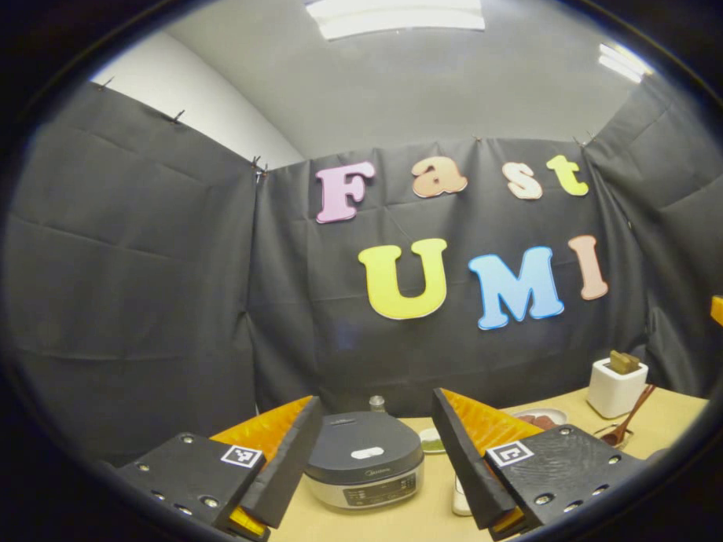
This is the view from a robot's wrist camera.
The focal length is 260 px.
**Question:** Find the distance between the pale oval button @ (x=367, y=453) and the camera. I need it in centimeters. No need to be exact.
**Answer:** 32

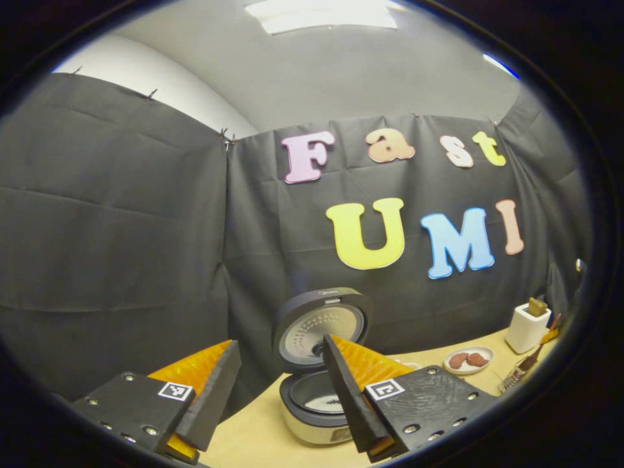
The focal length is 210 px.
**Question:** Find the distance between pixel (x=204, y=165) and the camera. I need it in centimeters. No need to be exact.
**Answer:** 101

